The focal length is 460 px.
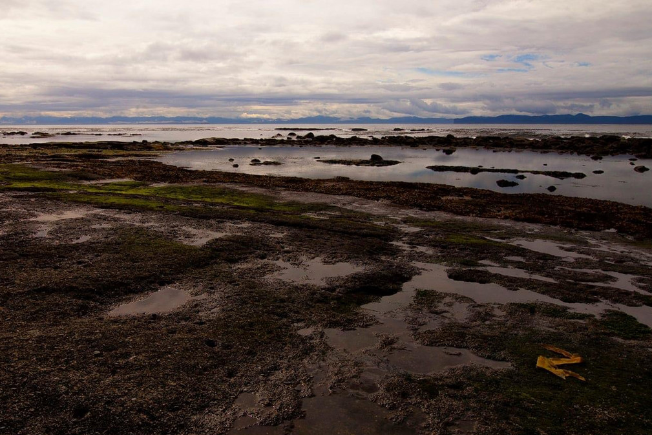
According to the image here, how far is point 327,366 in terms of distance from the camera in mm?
10410

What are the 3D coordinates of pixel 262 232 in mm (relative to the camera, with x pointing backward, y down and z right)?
(-22427, 767, -3199)

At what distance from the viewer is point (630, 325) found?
1370cm

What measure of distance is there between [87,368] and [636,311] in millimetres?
15365

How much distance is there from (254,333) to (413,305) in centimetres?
528

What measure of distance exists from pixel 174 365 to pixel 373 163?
56802 mm

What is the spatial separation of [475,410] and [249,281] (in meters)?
8.51

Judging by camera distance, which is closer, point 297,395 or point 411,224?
point 297,395

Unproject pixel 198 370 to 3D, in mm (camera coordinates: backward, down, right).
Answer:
(-9581, 3321, -2784)

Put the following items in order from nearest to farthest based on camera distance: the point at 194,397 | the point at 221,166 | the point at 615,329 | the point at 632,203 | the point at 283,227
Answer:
1. the point at 194,397
2. the point at 615,329
3. the point at 283,227
4. the point at 632,203
5. the point at 221,166

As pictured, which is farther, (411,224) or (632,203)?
(632,203)

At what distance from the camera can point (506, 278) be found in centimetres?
1749

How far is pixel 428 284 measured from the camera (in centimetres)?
1642

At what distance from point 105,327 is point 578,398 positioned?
10779mm

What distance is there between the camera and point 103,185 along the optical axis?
36835mm

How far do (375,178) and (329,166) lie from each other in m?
14.5

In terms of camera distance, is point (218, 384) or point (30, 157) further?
point (30, 157)

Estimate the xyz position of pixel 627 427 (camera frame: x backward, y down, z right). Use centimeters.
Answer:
(-887, 386, 544)

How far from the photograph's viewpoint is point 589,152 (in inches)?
3408

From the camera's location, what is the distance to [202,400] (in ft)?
28.3

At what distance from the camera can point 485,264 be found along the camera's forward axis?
1930 centimetres

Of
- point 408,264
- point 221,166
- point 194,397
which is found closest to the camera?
point 194,397

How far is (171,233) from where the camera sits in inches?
829
